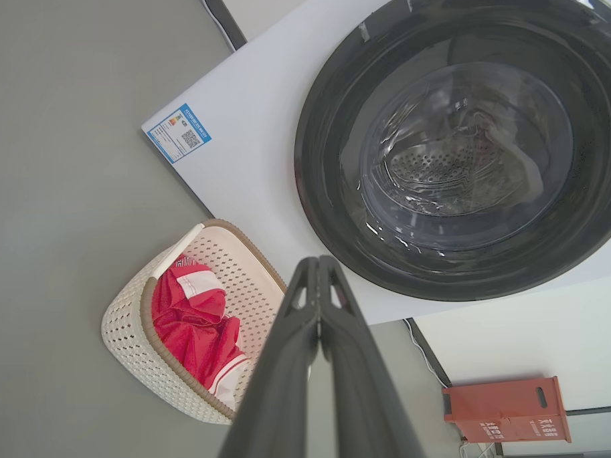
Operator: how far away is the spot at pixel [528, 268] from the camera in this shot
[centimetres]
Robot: 52 cm.
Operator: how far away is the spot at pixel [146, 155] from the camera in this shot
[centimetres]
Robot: 62 cm.
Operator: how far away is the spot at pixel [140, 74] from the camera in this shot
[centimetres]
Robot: 66 cm.
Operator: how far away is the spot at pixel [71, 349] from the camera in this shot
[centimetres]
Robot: 43 cm.
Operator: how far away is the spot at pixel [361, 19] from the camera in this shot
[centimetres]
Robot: 40 cm.
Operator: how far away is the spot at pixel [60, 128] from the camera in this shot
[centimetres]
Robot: 51 cm.
